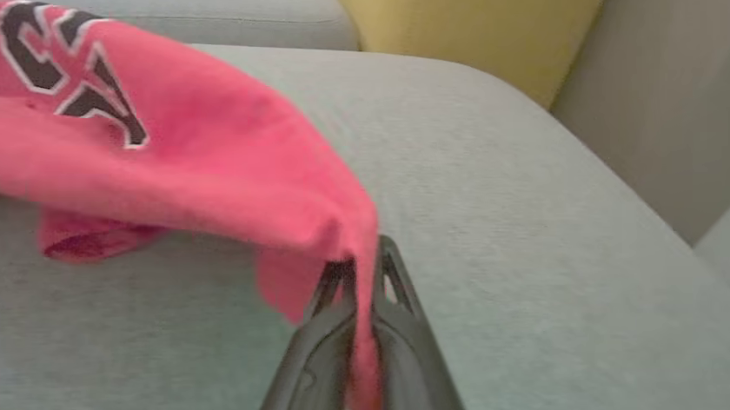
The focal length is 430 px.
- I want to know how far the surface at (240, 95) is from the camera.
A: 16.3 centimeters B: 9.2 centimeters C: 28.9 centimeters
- A
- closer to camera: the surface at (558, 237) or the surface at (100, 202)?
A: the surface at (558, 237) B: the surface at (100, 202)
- B
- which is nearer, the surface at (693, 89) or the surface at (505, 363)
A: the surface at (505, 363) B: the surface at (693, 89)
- A
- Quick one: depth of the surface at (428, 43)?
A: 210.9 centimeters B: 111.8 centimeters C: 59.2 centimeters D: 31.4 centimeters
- C
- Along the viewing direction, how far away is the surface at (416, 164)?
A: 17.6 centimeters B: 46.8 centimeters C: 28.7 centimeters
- C
